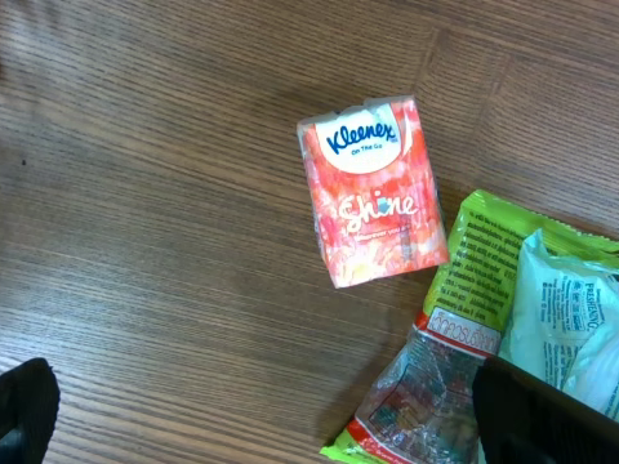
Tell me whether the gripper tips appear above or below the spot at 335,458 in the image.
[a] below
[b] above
b
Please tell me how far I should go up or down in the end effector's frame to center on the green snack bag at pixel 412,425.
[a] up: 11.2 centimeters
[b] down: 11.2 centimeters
b
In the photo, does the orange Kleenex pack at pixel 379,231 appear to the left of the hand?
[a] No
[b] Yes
a
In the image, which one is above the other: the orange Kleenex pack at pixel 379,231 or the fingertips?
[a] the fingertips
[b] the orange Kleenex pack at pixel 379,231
b
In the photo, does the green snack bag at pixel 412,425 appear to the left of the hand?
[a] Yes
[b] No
b
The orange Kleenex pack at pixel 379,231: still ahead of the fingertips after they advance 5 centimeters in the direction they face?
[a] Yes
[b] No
a
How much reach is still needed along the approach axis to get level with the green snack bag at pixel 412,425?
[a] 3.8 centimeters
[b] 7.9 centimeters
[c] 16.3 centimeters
b
